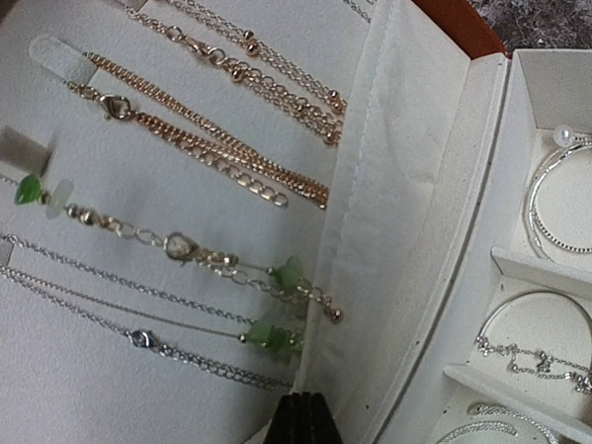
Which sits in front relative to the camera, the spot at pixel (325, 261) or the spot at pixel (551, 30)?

The spot at pixel (325, 261).

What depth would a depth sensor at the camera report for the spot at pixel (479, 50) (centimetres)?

Around 12.5 cm.

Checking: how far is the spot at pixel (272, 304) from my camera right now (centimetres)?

Around 10.0 cm.

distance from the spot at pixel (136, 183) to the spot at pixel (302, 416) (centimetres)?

Around 7.4 cm.

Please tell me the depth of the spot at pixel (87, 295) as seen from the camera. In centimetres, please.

Around 7.6 cm.

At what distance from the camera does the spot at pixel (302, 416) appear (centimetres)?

Around 7.7 cm.

